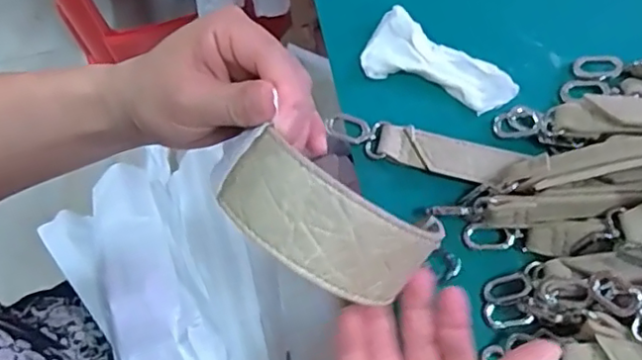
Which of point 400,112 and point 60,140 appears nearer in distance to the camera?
point 60,140

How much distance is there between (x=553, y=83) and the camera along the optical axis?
39.5 cm

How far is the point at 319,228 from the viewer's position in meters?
0.24

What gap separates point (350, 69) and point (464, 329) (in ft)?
0.60

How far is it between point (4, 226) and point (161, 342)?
0.65 meters

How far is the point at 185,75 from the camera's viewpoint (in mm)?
285

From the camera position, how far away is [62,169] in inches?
14.33

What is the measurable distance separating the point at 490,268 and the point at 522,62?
5.38 inches

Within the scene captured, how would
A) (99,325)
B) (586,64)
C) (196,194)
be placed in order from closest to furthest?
(586,64) < (99,325) < (196,194)

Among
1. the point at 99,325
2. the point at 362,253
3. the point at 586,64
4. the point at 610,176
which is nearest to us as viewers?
the point at 362,253

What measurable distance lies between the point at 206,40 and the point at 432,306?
176 mm

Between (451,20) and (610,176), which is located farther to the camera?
(451,20)

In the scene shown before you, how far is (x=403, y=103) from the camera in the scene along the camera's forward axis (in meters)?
0.40

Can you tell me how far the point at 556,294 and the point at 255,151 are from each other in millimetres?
190

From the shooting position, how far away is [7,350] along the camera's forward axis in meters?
0.26

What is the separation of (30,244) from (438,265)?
0.80m

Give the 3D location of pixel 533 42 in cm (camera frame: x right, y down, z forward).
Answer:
(14.0, -9.1, 40.2)

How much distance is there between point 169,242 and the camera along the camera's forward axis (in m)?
0.50

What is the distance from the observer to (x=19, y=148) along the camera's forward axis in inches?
13.43

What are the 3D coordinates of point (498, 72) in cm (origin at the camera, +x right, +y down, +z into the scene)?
(11.4, -6.9, 39.0)

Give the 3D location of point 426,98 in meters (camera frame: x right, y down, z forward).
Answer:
(0.069, -0.053, 0.398)

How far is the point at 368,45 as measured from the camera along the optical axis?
401 millimetres

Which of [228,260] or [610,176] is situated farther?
[228,260]
